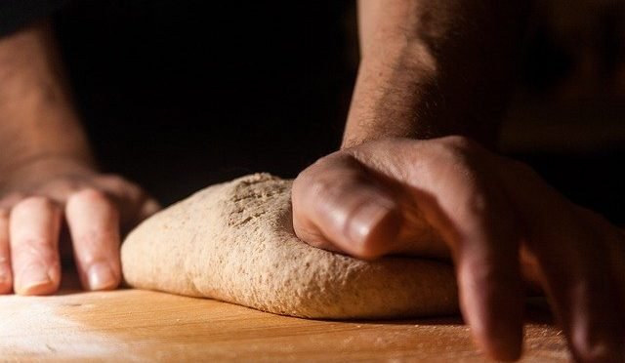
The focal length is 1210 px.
Depth to the bread dough, please. (in mm)
Approximately 595 millimeters.
